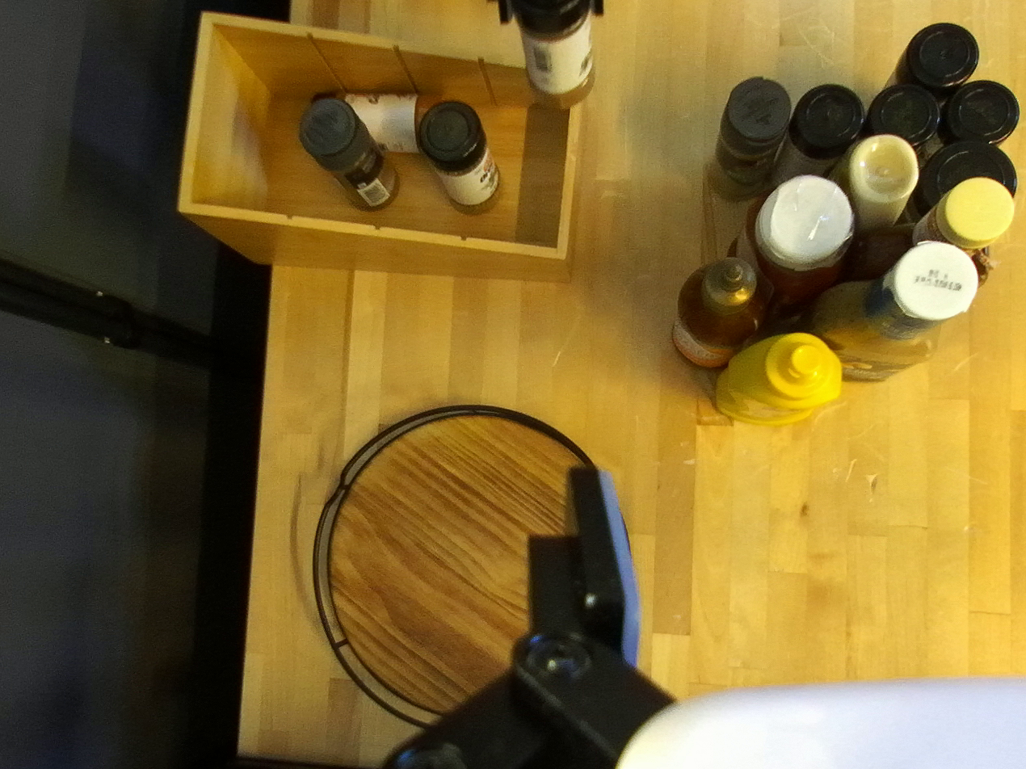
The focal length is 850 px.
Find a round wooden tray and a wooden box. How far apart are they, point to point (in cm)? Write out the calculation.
Round wooden tray: at (452, 489), depth ≈ 65.4 cm
Wooden box: at (350, 62), depth ≈ 64.0 cm
Offset in the image plane ≈ 33.3 cm
Depth offset = 65.4 - 64.0 = 1.4 cm
Distance = √(offset in the image plane² + depth offset²) = √(33.3² + 1.4²) = 33.3 cm
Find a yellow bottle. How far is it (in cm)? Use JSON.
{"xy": [780, 377], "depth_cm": 51.7}
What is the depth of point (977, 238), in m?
0.444
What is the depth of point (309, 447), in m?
0.700
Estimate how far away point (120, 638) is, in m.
0.773
